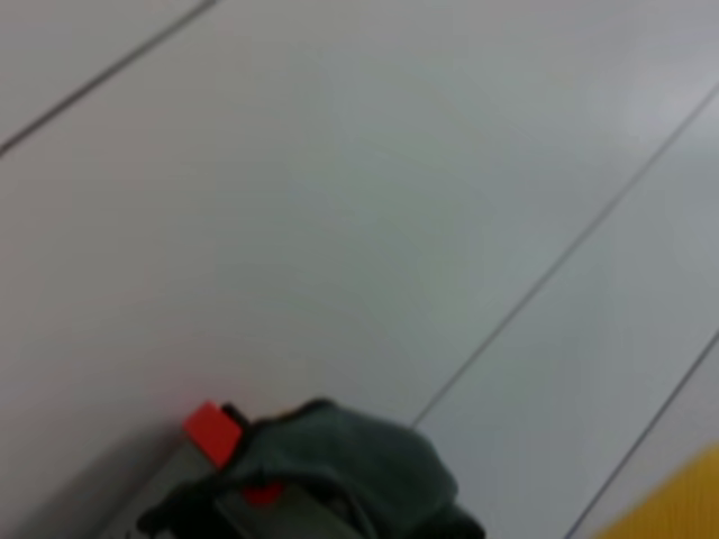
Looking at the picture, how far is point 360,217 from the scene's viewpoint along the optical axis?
1.575 feet

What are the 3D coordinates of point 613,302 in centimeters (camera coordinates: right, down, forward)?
(28.4, 3.2, 74.8)

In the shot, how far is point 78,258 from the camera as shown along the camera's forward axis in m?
0.36

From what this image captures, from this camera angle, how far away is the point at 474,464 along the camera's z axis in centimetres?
65.4

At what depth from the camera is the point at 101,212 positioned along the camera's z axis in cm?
36.5

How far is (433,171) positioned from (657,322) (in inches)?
18.24

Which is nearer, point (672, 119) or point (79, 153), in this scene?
point (79, 153)

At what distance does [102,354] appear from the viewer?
0.39 meters

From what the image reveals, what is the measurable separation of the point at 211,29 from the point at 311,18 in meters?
0.07

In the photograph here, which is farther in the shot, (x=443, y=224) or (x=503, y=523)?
(x=503, y=523)

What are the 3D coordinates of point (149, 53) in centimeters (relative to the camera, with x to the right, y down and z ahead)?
(-10.5, -11.5, 36.0)

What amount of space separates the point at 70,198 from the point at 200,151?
0.08 m

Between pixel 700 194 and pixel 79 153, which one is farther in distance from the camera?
pixel 700 194

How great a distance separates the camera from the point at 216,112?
1.285ft

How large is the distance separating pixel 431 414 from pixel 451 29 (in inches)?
12.33

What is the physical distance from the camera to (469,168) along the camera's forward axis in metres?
0.54

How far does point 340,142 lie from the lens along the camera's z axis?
451mm
